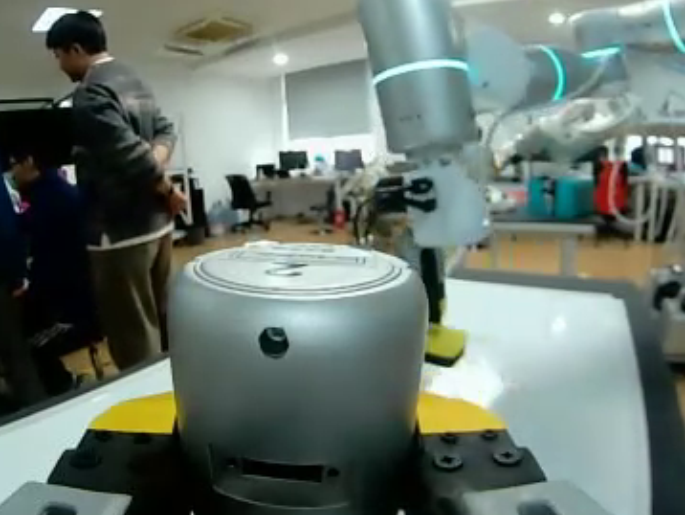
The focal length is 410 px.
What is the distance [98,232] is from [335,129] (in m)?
4.784

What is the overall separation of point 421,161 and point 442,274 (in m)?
0.147

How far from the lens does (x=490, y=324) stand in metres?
0.603

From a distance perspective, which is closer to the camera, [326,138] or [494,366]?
[494,366]

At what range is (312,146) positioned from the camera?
5.726m

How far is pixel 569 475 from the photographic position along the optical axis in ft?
0.914

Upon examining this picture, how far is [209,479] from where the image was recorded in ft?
0.230

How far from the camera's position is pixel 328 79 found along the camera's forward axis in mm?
5389

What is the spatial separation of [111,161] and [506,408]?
3.805 ft

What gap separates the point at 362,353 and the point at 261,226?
19.426 ft

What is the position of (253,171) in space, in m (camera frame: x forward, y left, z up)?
(5.886, 1.329, 1.287)

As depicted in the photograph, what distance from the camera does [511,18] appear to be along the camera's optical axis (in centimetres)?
364.5

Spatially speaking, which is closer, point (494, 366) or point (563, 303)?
point (494, 366)

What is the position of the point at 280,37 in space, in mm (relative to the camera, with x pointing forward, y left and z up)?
(4372, 720, 2671)

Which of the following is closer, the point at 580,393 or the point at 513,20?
the point at 580,393

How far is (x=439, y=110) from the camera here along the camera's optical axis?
0.346 meters

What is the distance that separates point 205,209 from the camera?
5.464 meters

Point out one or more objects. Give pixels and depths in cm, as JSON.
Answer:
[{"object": "probe", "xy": [295, 418], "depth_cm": 6.6}]
